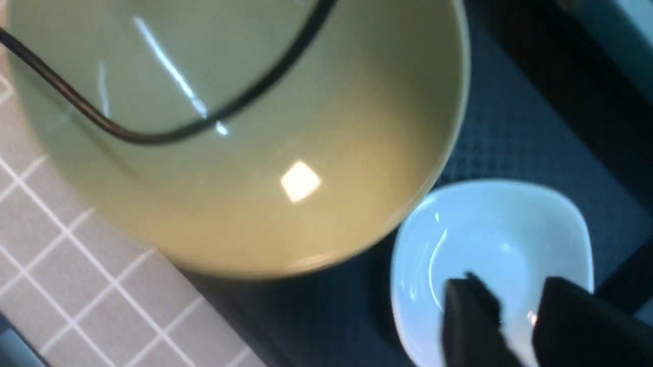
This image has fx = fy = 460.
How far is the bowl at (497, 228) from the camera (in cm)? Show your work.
True size ~ 13.5 cm
Edges: (391, 274), (592, 272)
Size in pixels = sqrt((592 - 391)**2 + (274 - 272)**2) = 201 px
Depth = focal length * true size / size in pixels = 460 * 13.5 / 201 = 30.9 cm
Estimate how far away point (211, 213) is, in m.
0.280
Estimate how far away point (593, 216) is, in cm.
33.1
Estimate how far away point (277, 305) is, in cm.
32.7
